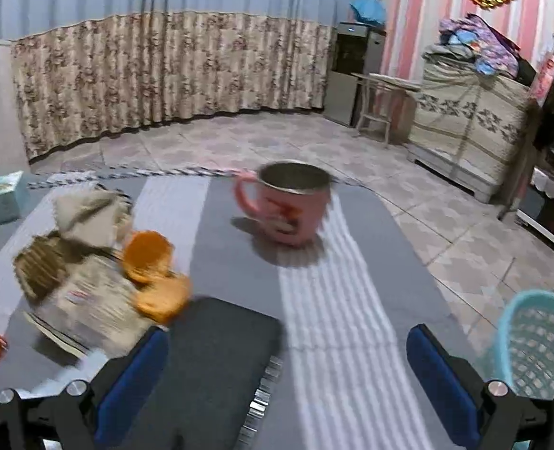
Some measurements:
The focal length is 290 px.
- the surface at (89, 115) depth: 177.5 centimetres
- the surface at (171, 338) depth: 18.9 centimetres
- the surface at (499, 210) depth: 158.8 centimetres
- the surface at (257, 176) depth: 28.8 centimetres
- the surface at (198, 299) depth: 22.2 centimetres
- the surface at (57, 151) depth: 174.2 centimetres
